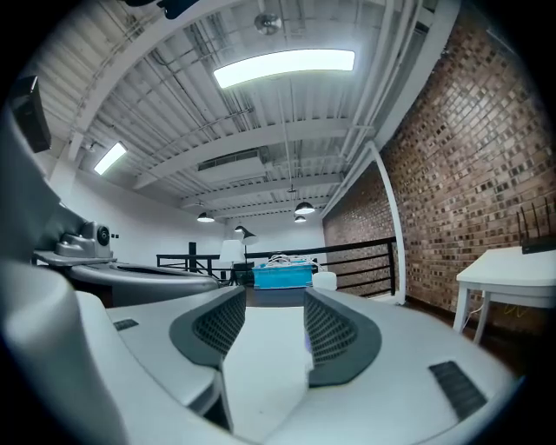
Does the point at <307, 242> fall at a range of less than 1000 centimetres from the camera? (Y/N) Y
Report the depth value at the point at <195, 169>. 265 centimetres
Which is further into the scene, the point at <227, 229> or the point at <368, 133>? The point at <227, 229>
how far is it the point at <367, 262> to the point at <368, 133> 232 centimetres
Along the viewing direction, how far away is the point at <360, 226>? 265 centimetres
